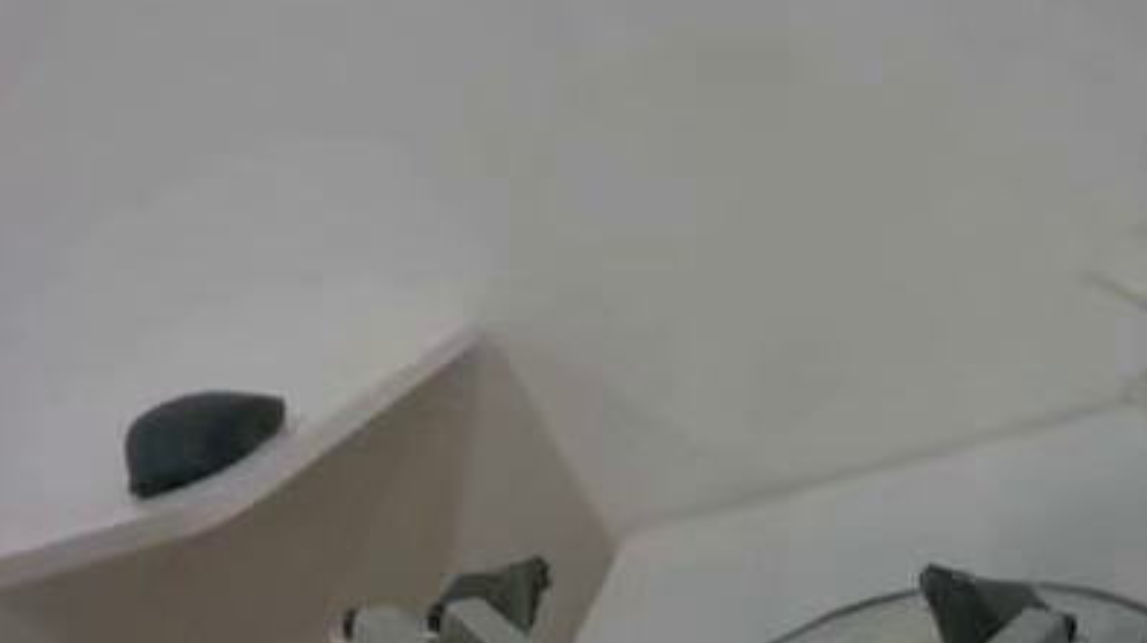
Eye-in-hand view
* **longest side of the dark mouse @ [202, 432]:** 8.9cm
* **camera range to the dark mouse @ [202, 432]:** 52.8cm
